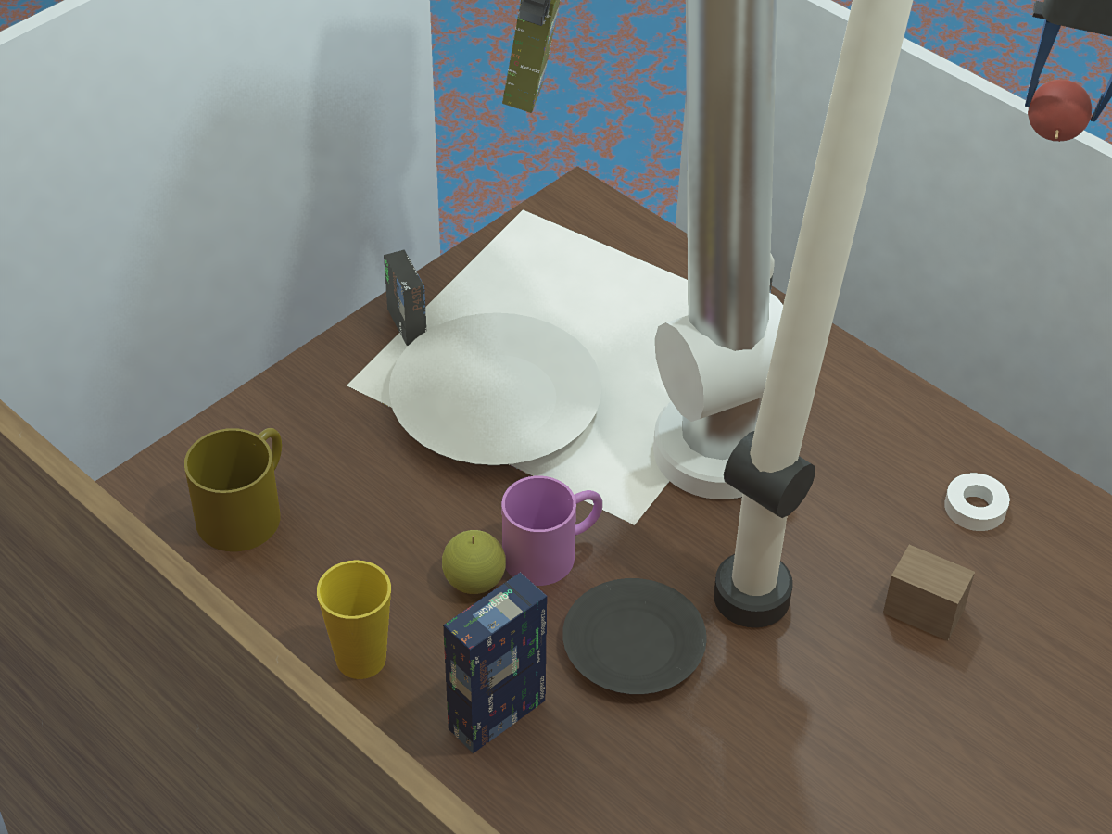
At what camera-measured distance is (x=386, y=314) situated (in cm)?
222.2

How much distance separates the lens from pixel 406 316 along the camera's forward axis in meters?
2.151

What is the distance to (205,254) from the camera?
7.909 ft

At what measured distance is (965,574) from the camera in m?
1.884

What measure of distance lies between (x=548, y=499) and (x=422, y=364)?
0.916 feet

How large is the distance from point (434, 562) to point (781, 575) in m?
0.360

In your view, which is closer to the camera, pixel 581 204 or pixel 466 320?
pixel 466 320

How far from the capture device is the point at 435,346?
2.163m

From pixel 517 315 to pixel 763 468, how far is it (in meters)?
0.515

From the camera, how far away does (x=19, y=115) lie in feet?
6.776

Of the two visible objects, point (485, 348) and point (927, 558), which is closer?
point (927, 558)

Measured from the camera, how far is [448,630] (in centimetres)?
169.9

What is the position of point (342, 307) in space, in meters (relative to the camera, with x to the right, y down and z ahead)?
(-0.304, -0.157, 2.687)

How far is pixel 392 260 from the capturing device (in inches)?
84.90

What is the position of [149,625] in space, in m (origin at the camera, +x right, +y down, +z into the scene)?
(-0.310, 0.159, 1.439)

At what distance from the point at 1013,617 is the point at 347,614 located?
0.676 metres

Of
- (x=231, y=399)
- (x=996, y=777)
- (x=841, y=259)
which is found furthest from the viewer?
(x=231, y=399)

